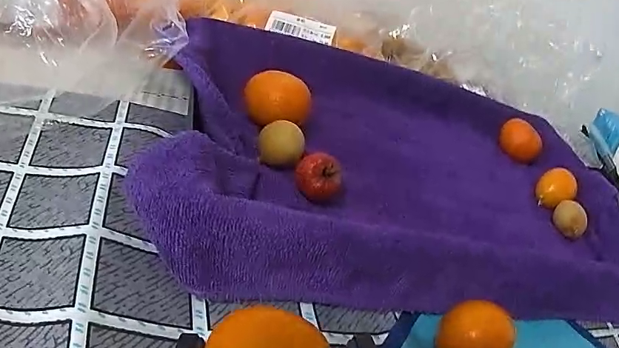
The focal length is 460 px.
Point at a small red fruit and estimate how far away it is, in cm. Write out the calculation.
Position in the image: (318, 175)
Endpoints: (318, 152), (318, 201)
Apparent span = 201 - 152 = 49 px
Real span ≈ 2.4 cm
Distance = focal length × real span / apparent span = 460 × 2.4 / 49 = 22.5 cm
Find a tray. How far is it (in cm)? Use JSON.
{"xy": [356, 265], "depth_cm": 16.7}
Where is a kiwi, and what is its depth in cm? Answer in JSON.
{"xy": [570, 217], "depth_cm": 27.1}
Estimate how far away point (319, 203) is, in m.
0.22
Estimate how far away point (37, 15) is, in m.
0.23
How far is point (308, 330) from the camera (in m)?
0.11
